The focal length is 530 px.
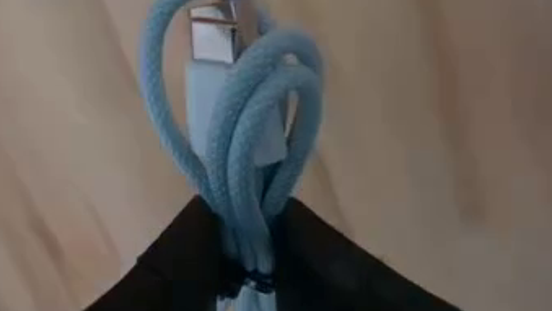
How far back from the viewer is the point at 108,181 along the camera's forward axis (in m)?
0.166

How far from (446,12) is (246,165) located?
72 millimetres

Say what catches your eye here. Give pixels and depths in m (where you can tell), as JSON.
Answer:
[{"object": "blue coil", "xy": [241, 256], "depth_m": 0.094}, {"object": "silver plug", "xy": [212, 39]}]

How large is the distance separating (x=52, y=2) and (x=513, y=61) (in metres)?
0.125

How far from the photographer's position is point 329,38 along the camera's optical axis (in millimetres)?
136

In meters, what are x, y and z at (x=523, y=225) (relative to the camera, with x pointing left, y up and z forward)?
(-0.062, -0.018, 0.143)

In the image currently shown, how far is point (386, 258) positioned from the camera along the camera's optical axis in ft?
0.506

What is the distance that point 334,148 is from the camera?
0.146 m

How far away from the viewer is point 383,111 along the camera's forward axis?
0.460 ft

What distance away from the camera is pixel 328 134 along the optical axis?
0.145 metres

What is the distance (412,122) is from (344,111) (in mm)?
17

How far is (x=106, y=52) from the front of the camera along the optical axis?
0.150 metres

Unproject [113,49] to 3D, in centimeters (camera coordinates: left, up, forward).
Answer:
(4.8, 3.1, 15.0)

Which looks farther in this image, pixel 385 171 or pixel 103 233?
pixel 103 233

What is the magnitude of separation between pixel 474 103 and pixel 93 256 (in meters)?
0.128

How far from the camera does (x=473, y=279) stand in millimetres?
151

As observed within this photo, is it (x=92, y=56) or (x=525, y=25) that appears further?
(x=92, y=56)

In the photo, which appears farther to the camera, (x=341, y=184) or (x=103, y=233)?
(x=103, y=233)
